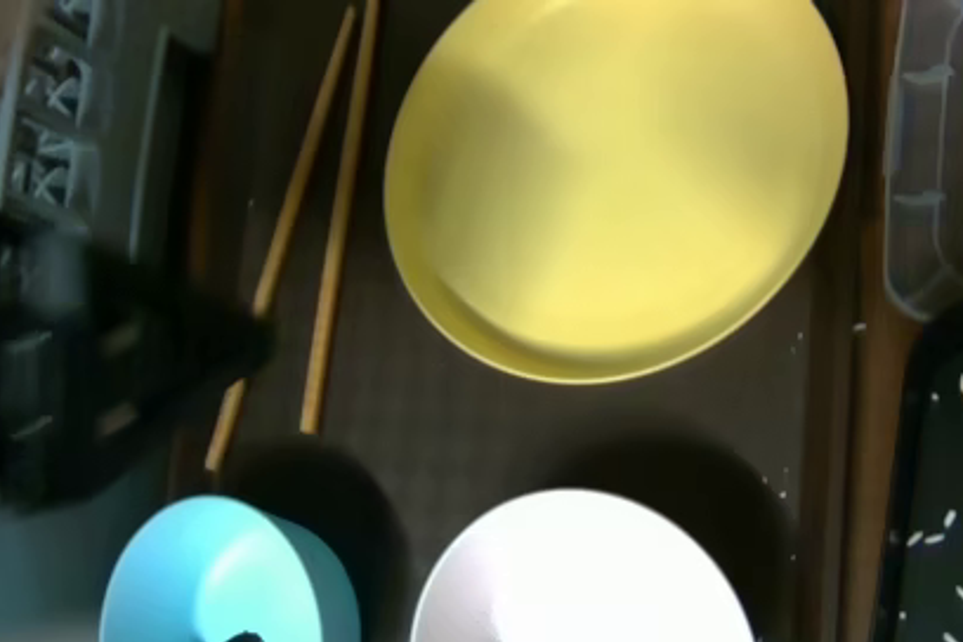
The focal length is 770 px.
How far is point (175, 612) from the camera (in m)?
0.36
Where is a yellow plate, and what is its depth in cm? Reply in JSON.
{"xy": [619, 138], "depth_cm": 31.4}
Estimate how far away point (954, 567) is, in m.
0.25
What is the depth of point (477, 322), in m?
0.33
